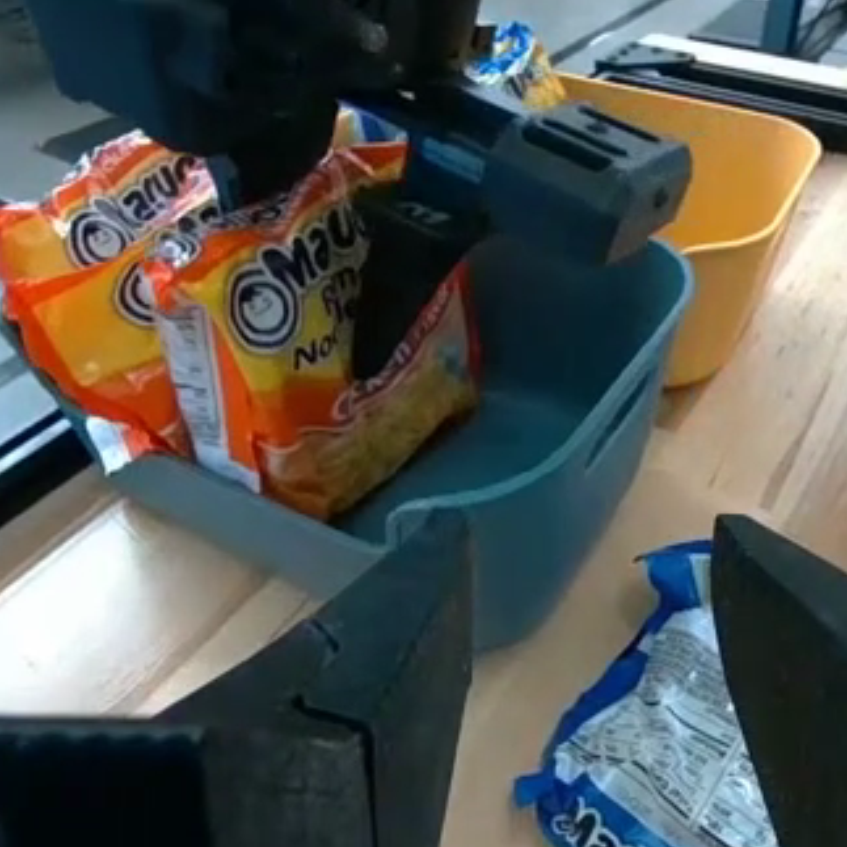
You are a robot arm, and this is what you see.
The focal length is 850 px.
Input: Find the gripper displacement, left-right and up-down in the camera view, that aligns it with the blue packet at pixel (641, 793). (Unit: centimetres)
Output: Right 1.7 centimetres / down 10.1 centimetres
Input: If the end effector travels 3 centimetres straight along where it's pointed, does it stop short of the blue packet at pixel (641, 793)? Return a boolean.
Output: True
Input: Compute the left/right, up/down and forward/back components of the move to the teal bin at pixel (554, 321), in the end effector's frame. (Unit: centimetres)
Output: Left 0.1 centimetres / down 2.3 centimetres / forward 21.1 centimetres
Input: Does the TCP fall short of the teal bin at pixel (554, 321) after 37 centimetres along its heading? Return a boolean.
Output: False
